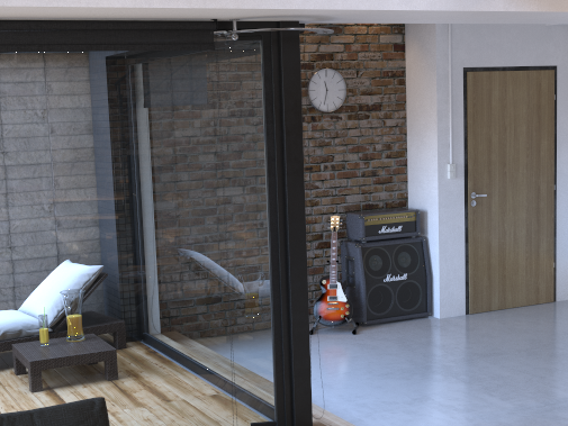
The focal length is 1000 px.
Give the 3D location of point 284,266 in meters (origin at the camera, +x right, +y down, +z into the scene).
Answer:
(0.00, 0.27, 4.95)

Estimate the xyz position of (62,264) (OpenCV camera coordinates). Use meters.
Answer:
(-1.07, 0.25, 4.81)

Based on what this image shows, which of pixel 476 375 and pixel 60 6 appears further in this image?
pixel 476 375

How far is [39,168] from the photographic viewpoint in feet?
15.6

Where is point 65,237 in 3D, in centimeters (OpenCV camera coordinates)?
(-105, 12, 480)

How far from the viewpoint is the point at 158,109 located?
15.8ft

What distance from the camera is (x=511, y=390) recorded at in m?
6.34

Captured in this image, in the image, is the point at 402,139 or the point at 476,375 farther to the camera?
the point at 402,139

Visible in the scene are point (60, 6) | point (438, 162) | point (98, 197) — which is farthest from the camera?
point (438, 162)

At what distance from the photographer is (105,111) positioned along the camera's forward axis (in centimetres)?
478

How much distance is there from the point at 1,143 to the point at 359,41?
445 cm

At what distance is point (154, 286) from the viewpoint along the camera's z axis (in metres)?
4.89

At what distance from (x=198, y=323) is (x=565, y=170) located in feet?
16.9

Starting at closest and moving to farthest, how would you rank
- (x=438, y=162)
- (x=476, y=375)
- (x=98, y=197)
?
(x=98, y=197)
(x=476, y=375)
(x=438, y=162)

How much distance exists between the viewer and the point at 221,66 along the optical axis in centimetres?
484

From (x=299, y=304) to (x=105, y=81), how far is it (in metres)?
1.44

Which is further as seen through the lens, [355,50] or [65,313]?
[355,50]

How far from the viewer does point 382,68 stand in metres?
8.67

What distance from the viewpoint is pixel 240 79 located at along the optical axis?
16.0 feet

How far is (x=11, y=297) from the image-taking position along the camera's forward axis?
479cm

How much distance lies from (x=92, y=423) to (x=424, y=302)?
5.64 m

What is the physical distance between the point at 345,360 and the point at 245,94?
2.98 meters

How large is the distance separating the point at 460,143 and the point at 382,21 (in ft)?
11.7
